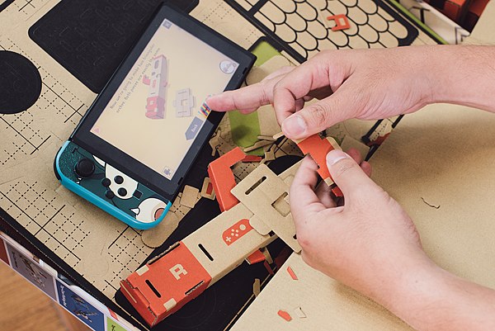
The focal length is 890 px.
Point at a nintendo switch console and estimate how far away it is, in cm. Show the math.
Location: (152, 120)
Opposite edges: (97, 205), (209, 29)
Span in pixels = √((209 − 97)² + (205 − 29)²) = 209 px
Actual span ≈ 18.2 cm
Distance = focal length × actual span / span in pixels = 890 × 18.2 / 209 = 77.5 cm
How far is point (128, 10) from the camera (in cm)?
83.2
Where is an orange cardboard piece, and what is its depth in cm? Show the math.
Location: (167, 285)
Opposite edges: (133, 304), (199, 262)
Span in pixels = √((199 − 133)² + (304 − 262)²) = 78 px
Actual span ≈ 6.3 cm
Distance = focal length × actual span / span in pixels = 890 × 6.3 / 78 = 71.9 cm
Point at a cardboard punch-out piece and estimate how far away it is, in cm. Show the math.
Location: (224, 177)
Opposite edges: (221, 210), (228, 152)
Span in pixels = √((228 − 221)² + (210 − 152)²) = 58 px
Actual span ≈ 5.0 cm
Distance = focal length × actual span / span in pixels = 890 × 5.0 / 58 = 76.7 cm
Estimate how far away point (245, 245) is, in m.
0.741
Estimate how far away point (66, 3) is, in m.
0.817
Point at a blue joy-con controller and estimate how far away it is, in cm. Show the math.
Location: (109, 187)
Opposite edges: (57, 156), (162, 219)
Span in pixels = √((162 − 57)² + (219 − 156)²) = 122 px
Actual span ≈ 10.3 cm
Distance = focal length × actual span / span in pixels = 890 × 10.3 / 122 = 75.1 cm
